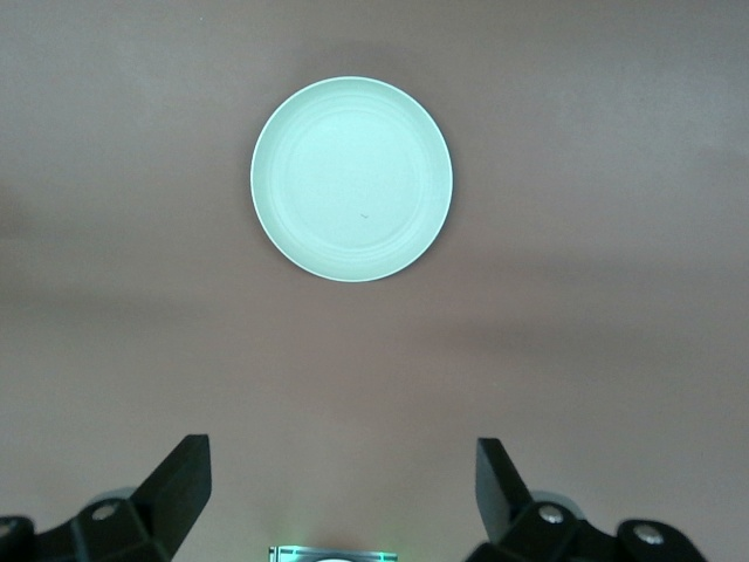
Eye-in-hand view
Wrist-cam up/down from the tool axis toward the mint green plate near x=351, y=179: up
